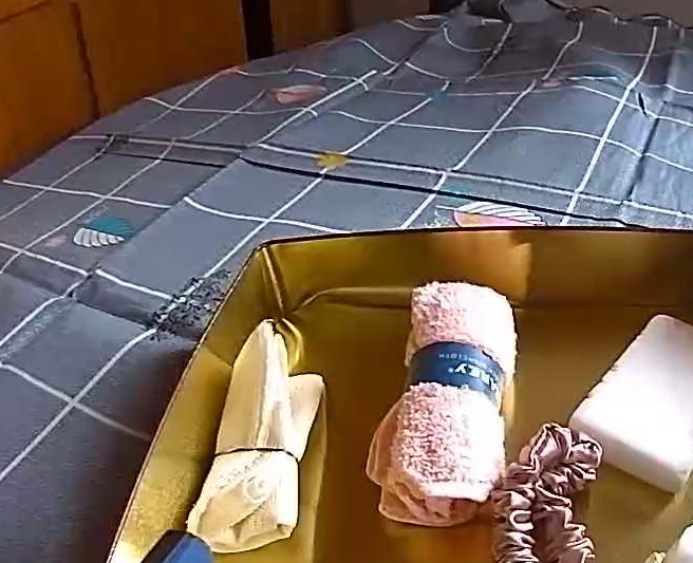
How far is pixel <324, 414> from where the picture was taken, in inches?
12.7
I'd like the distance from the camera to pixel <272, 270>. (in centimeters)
37.7
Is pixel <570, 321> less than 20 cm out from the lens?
no
